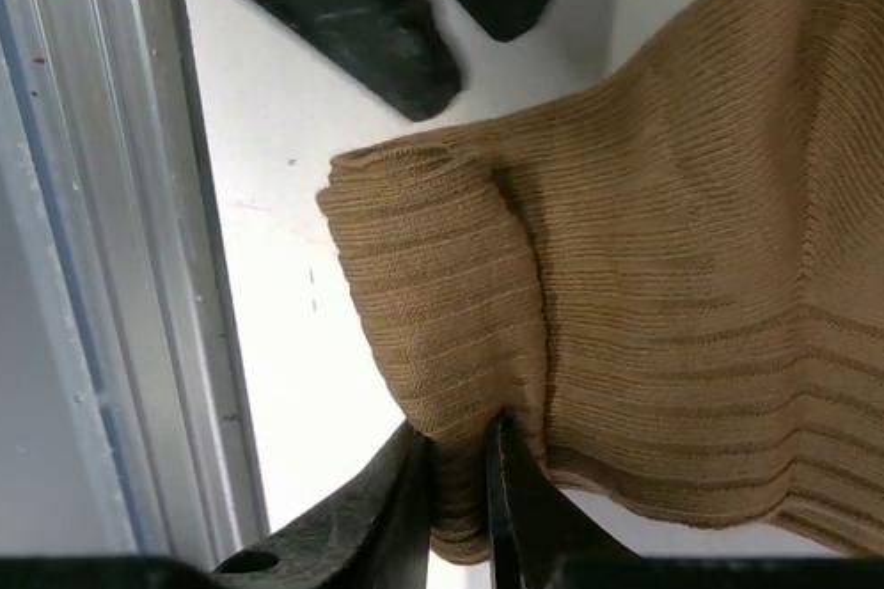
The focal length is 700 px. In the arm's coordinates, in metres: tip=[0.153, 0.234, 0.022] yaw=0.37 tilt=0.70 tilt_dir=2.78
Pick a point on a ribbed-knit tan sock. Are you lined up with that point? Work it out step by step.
Ribbed-knit tan sock: at (737, 270)
Where the gripper would land, going straight down: (497, 399)
Error right in the image ≈ 0.052 m
Error up in the image ≈ 0.046 m
Image right, in the arm's axes = (cos(yaw), sin(yaw)) = (cos(0.37), sin(0.37)) = (0.932, 0.362)
Image up, in the arm's axes = (-sin(yaw), cos(yaw)) = (-0.362, 0.932)
Move = error right · image right + error up · image up = 0.052 · (0.932, 0.362) + 0.046 · (-0.362, 0.932) = (0.032, 0.062) m
New position = tip + move = (0.153, 0.234) + (0.032, 0.062) = (0.185, 0.296) m
Length of the move = √(0.032² + 0.062²) = 0.070 m
Lined up (within 0.02 m)? 0.070 ≥ 0.02, so no
